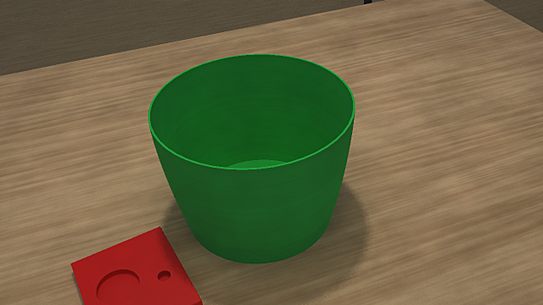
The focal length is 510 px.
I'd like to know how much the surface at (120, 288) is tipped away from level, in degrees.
0
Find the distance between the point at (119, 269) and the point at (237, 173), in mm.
135
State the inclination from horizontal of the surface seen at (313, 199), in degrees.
84
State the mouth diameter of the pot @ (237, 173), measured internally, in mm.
147
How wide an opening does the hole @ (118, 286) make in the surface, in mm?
31
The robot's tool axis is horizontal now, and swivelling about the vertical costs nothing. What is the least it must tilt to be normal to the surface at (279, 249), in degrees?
11
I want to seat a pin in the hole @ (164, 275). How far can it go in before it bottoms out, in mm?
5
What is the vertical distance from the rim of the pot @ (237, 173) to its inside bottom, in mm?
104
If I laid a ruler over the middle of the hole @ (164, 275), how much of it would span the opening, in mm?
10
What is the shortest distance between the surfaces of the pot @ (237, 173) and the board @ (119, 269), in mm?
19
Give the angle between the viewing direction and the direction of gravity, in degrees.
51
